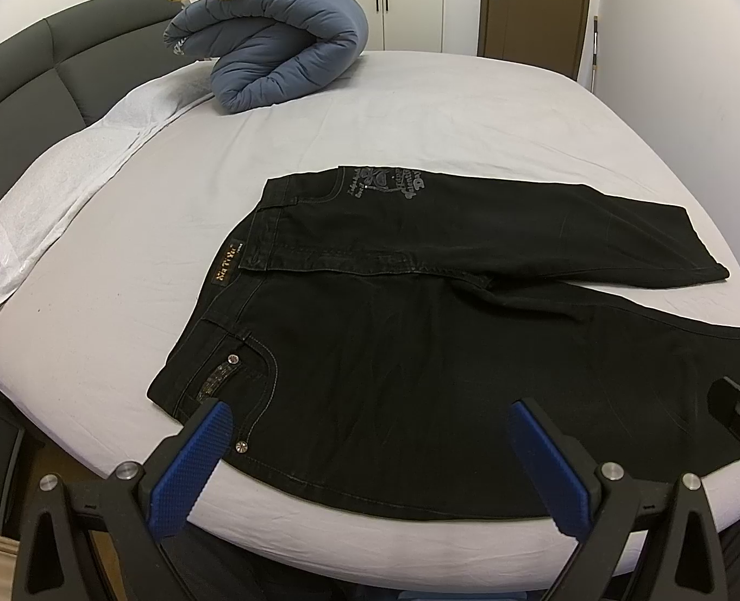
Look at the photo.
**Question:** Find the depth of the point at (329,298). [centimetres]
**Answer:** around 43.3 centimeters

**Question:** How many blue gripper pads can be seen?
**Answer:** Two

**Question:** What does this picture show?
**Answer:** A pair of black pants lies spread out on a bed with a pale sheet, with a folded blue-grey duvet behind it and a gripper in the foreground.

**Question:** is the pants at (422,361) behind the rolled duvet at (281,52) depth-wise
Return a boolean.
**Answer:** false

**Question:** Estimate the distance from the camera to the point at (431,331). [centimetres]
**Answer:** around 39.5 centimeters

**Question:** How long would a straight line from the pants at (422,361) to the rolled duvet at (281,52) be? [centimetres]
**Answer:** around 118.6 centimeters

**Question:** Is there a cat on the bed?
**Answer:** No

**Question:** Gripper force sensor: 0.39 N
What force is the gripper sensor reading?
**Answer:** The gripper force sensor reads 0.39 N.

